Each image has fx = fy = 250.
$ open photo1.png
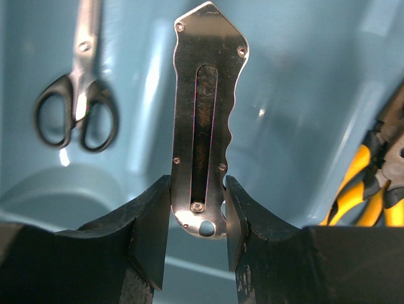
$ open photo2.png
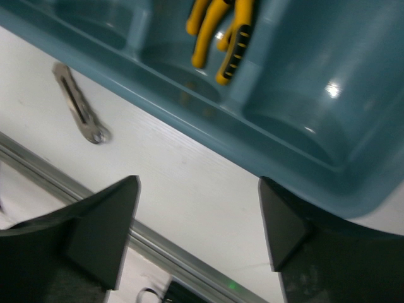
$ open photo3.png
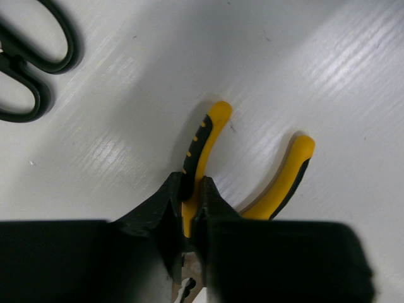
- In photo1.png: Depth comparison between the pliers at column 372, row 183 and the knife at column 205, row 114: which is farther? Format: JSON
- {"value": "pliers"}
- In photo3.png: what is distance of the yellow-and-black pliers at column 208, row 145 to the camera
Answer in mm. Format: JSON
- {"value_mm": 140}
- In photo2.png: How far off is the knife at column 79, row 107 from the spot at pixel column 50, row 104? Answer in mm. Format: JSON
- {"value_mm": 71}
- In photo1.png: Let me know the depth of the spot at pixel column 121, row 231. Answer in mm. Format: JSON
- {"value_mm": 68}
